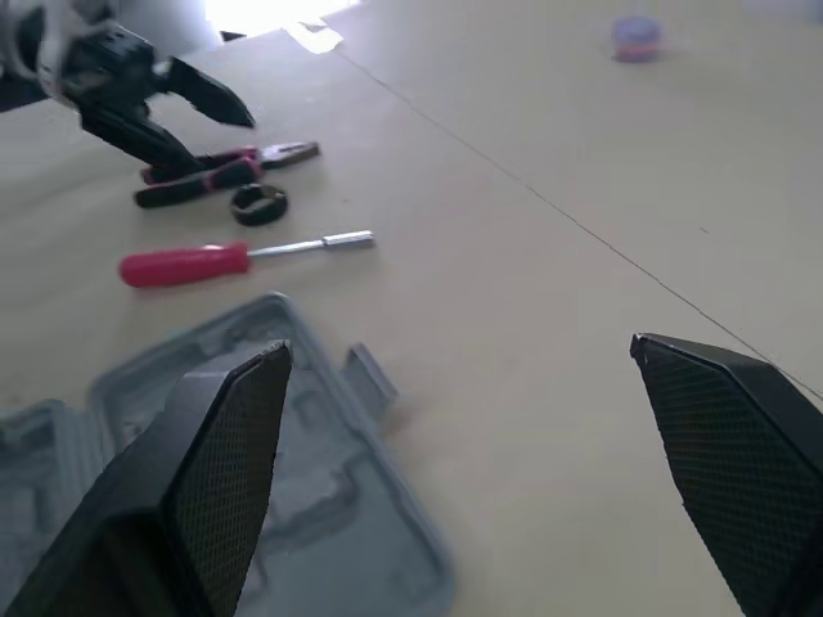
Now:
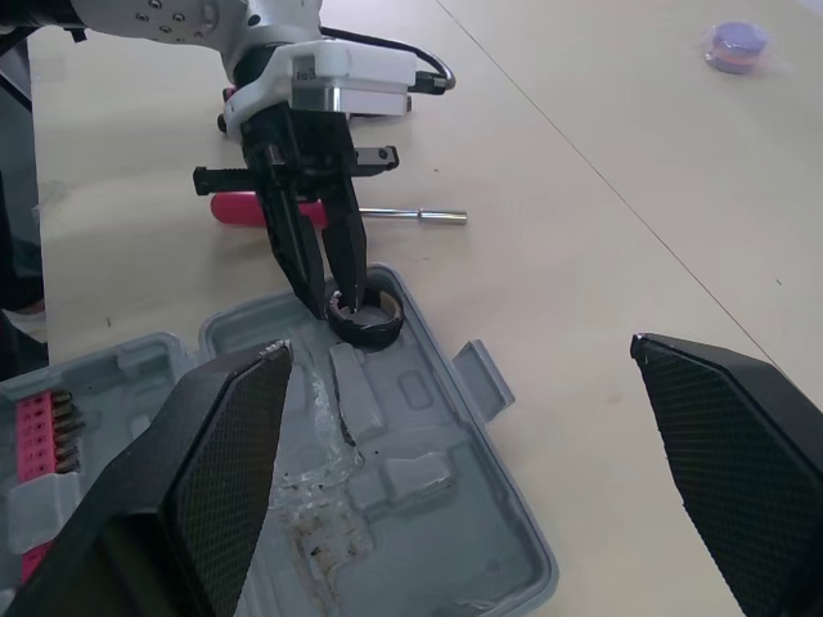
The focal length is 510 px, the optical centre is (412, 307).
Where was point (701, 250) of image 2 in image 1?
[615, 220]
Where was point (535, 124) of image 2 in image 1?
[440, 142]
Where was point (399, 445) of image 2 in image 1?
[291, 468]
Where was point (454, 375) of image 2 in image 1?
[342, 386]
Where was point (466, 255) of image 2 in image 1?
[370, 271]
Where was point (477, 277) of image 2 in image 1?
[381, 289]
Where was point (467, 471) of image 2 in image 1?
[364, 483]
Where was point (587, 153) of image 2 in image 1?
[492, 157]
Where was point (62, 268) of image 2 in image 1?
out of view
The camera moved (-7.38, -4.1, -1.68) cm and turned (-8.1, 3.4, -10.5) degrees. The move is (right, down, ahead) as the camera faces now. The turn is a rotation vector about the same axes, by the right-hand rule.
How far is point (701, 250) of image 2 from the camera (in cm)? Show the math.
In image 1: (615, 220)
Lens distortion: small
With the camera's turn undone = (615, 220) rotated by (8.1, -3.4, 10.5) degrees = (605, 183)
Shift in x = 605 − 701 = -96 px
Pixels from centre = 605 − 412 = 193 px
Depth = (focal length × move right − pixels from centre × move ahead) / shift = (510 × (-7.38) − 193 × (-1.68)) / (-96) = (-3763.8 − (-324.24)) / (-96) = -3439.56 / (-96) = 35.8 cm
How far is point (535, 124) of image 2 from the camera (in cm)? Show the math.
In image 1: (440, 142)
Lens distortion: small
With the camera's turn undone = (440, 142) rotated by (8.1, -3.4, 10.5) degrees = (449, 65)
Shift in x = 449 − 535 = -86 px
Pixels from centre = 449 − 412 = 37 px
Depth = (focal length × move right − pixels from centre × move ahead) / shift = (510 × (-7.38) − 37 × (-1.68)) / (-86) = (-3763.8 − (-62.16)) / (-86) = -3701.64 / (-86) = 43.0 cm
